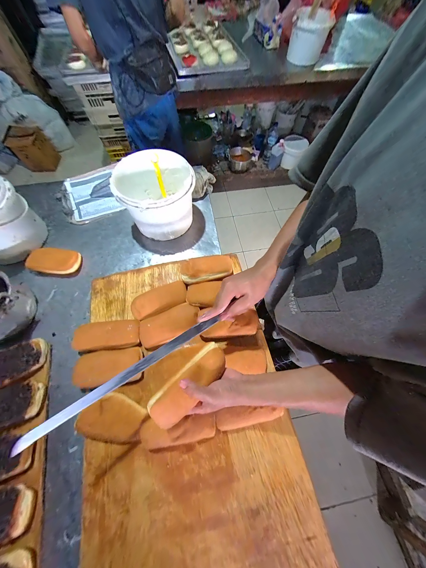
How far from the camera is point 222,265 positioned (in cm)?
54.7

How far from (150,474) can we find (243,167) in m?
1.952

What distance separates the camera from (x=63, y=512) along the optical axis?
1.221 feet

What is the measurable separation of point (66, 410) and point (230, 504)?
0.361 m

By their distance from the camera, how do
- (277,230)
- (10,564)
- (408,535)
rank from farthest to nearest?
(277,230) → (408,535) → (10,564)

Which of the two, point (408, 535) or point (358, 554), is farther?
point (358, 554)

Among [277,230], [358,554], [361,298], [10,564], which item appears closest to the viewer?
[361,298]

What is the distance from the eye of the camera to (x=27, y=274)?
1.930 ft

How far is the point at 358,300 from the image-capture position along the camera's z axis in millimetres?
208

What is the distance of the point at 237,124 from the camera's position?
1837mm

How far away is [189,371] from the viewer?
32.7cm

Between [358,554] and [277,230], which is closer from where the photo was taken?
[358,554]

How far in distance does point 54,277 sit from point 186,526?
68.4 cm

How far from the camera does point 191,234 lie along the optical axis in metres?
0.662

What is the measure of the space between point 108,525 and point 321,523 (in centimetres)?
40.5

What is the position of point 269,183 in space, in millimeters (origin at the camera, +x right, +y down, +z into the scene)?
(546, -979, 1843)

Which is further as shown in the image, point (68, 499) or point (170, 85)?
point (170, 85)

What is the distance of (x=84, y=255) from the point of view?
62.0cm

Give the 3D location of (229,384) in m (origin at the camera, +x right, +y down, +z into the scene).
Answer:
(0.028, 0.178, 0.335)

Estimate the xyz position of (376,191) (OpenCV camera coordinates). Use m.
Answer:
(0.169, -0.096, 0.196)

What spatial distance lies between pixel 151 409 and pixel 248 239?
1.775 metres

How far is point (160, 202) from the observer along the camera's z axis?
1.588 feet

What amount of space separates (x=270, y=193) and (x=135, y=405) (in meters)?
1.969
